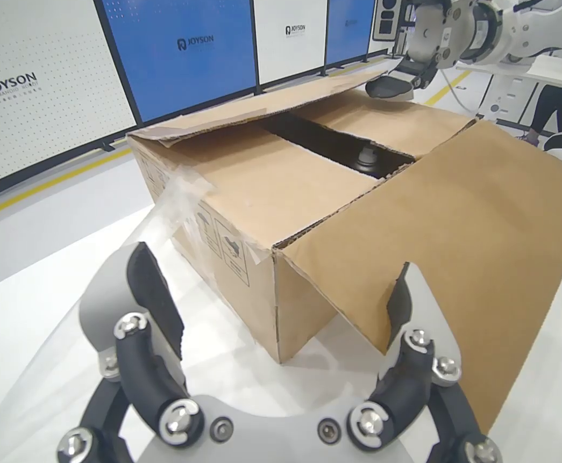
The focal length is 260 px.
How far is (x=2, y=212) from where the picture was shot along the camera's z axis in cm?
148.5

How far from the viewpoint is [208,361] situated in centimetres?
24.6

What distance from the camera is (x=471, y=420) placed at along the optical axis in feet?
0.216

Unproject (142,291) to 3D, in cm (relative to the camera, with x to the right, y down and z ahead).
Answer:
(-4.9, 2.1, 8.8)

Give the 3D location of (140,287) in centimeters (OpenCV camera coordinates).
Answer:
(-5.0, 2.0, 8.8)

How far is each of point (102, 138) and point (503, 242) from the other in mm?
2557

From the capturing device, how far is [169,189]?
204 millimetres

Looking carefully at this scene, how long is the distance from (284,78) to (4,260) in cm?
340.3

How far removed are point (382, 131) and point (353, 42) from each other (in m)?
5.197

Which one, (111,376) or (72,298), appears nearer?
(111,376)

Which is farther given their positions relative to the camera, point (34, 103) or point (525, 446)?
point (34, 103)

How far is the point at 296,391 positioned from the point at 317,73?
449.3 cm

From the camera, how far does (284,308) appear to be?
0.185m

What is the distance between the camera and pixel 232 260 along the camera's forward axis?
0.199 meters

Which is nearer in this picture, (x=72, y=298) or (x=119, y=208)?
(x=72, y=298)

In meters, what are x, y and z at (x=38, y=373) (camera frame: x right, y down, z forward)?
(-0.253, 0.146, 0.235)

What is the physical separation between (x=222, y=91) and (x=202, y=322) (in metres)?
3.002

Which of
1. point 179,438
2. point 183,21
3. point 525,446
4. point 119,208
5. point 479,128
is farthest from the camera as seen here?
point 183,21

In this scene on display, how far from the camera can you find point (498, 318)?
0.125 metres

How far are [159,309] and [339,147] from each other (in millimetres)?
264

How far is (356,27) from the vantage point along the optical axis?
4.231 metres

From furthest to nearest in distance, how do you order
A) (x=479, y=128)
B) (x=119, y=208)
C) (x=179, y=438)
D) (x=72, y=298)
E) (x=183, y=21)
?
(x=183, y=21), (x=119, y=208), (x=72, y=298), (x=479, y=128), (x=179, y=438)

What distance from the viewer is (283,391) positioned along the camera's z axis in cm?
22.3
